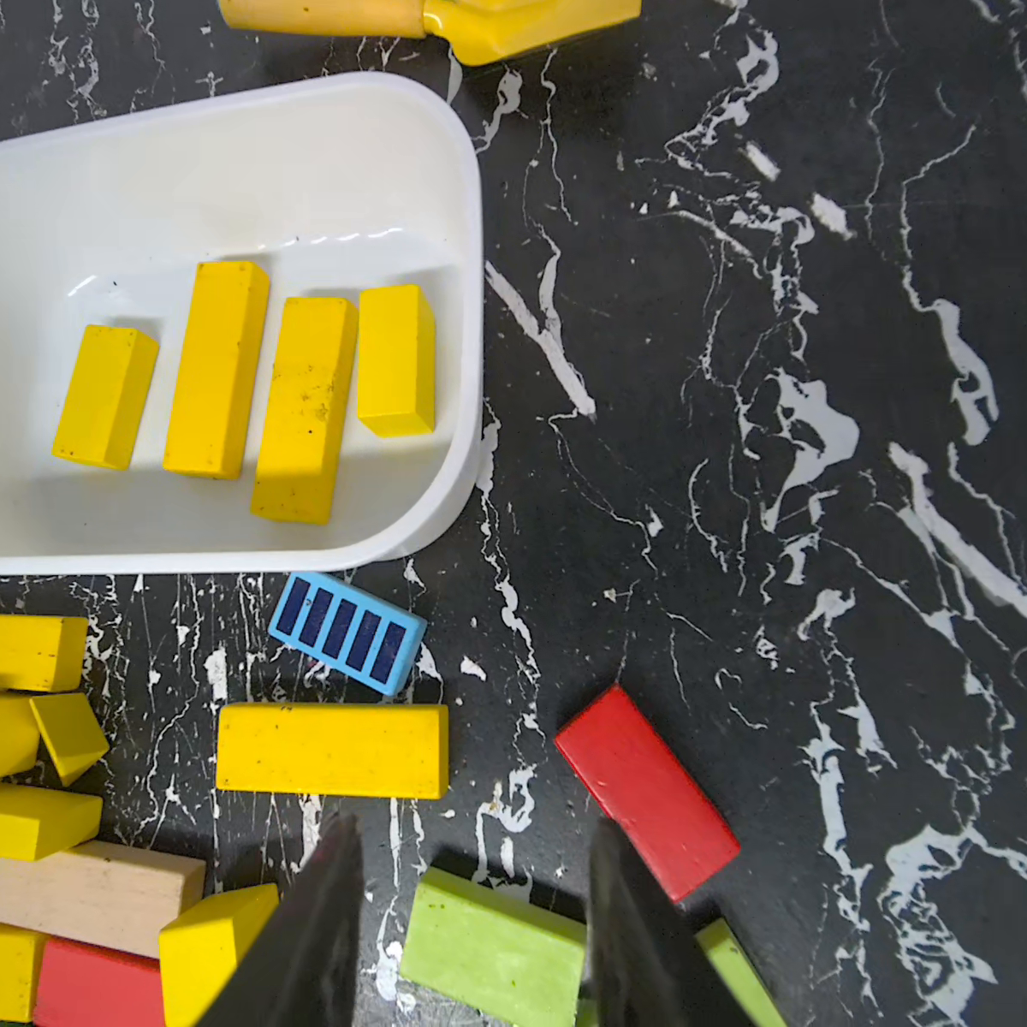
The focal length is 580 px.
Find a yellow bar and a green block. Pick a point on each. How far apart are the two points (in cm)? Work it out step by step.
Yellow bar: pixel (230, 287), depth ~ 25.5 cm
Green block: pixel (498, 953), depth ~ 19.4 cm
Offset across the image ~ 26.0 cm
Depth offset = 25.5 - 19.4 = 6.1 cm
Straight-line distance = sqrt(offset across the image**2 + depth offset**2) = sqrt(26.0**2 + 6.1**2) = 26.7 cm
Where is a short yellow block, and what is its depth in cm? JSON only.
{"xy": [316, 746], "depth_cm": 21.8}
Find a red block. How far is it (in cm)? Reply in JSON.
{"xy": [647, 793], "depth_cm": 19.2}
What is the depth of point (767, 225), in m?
0.23
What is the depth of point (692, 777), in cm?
20.4
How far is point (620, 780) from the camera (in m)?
0.20
